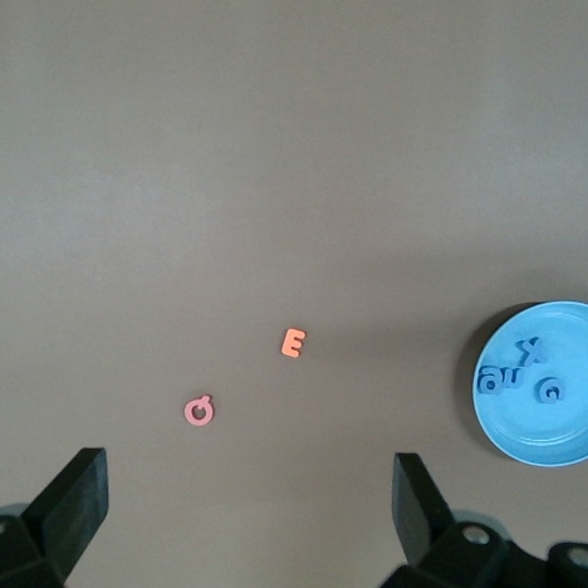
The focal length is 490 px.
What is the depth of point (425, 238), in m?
0.56
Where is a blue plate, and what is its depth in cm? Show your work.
Location: (558, 371)
Edges: (557, 302), (557, 465)
Size in pixels = 465 - 302 = 163 px
Actual size ~ 19.6 cm
Depth = focal length * actual size / size in pixels = 490 * 19.6 / 163 = 58.9 cm
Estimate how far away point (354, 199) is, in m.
0.56
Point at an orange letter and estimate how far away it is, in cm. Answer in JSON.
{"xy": [293, 342], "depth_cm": 56.8}
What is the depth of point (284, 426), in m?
0.59
